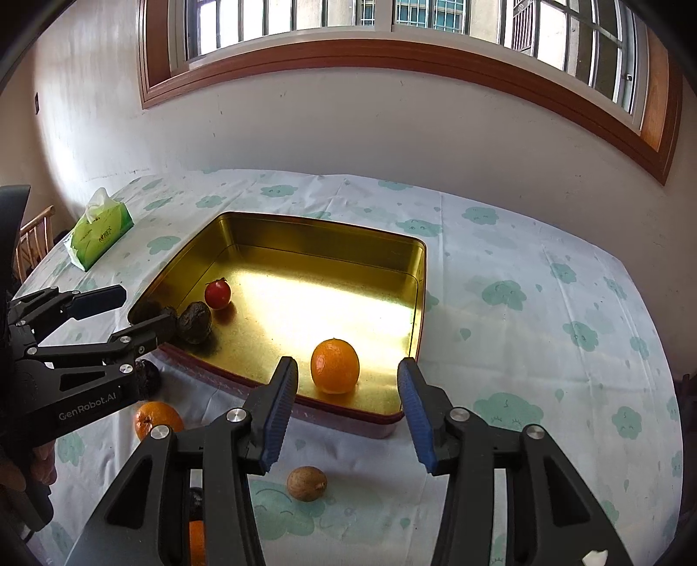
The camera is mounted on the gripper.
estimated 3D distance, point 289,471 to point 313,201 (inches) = 14.1
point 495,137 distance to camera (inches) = 16.4
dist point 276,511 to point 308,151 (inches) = 25.7
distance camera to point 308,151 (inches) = 22.3
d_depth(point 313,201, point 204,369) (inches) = 9.4
